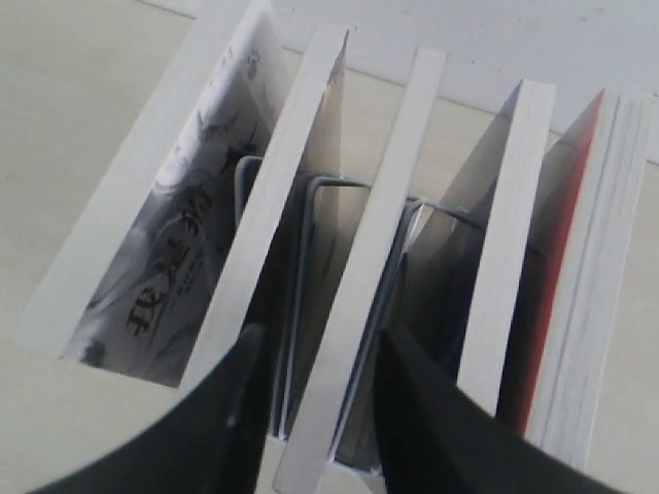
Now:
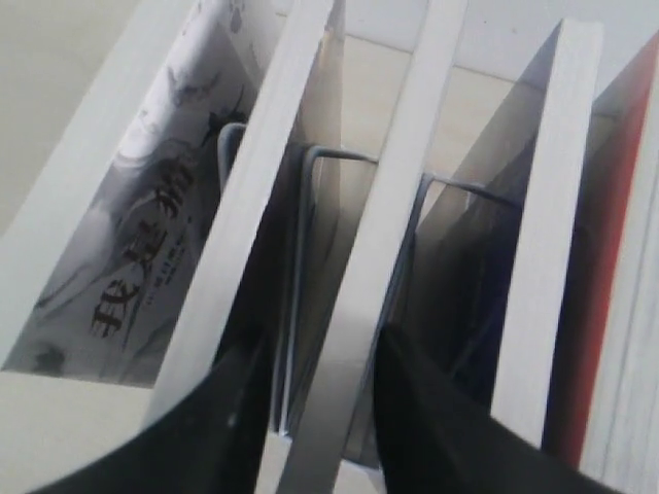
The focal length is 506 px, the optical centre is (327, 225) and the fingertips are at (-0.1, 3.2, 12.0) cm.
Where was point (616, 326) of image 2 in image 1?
[556, 330]
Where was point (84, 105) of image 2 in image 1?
[128, 142]
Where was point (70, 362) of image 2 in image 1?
[109, 356]
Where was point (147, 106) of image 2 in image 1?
[180, 143]
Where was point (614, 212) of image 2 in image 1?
[560, 237]
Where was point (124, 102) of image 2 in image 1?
[161, 141]
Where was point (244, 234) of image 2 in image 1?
[259, 250]
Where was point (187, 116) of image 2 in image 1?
[210, 150]
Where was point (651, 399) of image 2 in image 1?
[582, 389]
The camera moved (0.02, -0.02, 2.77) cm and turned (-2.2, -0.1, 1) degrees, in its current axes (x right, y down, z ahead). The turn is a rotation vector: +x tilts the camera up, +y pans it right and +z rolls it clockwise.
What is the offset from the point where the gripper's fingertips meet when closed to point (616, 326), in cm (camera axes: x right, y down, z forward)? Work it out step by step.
Match in image 1: (556, 330)
Lens distortion: small
Without the rotation = (556, 330) rotated by (2.2, 0.1, -1) degrees = (557, 306)
Shift in x = 557 − 616 = -59 px
Pixels from centre = 557 − 327 = 230 px
Depth = (focal length × move right − pixels from centre × move ahead) / shift = (506 × 0.02 − 230 × 2.77) / (-59) = (10.12 − 637.1) / (-59) = -626.98 / (-59) = 10.6 cm
Right of the camera = (x − centre x) × depth / focal length = (616 − 327) × 10.6 / 506 = 6.1 cm
Down from the camera = (y − centre y) × depth / focal length = (326 − 225) × 10.6 / 506 = 2.1 cm
Offset = (right, down, depth) − fingertips = (6.1, 2.1, 10.6) − (-0.1, 3.2, 12.0) = (6.2, -1.1, -1.4) cm
Between the fingers? no
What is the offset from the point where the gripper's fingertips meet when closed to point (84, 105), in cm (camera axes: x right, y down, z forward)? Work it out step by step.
Match in image 1: (128, 142)
Lens distortion: small
Without the rotation = (128, 142) rotated by (2.2, 0.1, -1) degrees = (126, 125)
Shift in x = 126 − 84 = 42 px
Pixels from centre = 126 − 327 = -201 px
Depth = (focal length × move right − pixels from centre × move ahead) / shift = (506 × 0.02 − (-201) × 2.77) / 42 = (10.12 − (-556.77)) / 42 = 566.89 / 42 = 13.5 cm
Right of the camera = (x − centre x) × depth / focal length = (84 − 327) × 13.5 / 506 = -6.5 cm
Down from the camera = (y − centre y) × depth / focal length = (105 − 225) × 13.5 / 506 = -3.2 cm
Offset = (right, down, depth) − fingertips = (-6.5, -3.2, 13.5) − (-0.1, 3.2, 12.0) = (-6.4, -6.4, 1.5) cm
Between the fingers? no
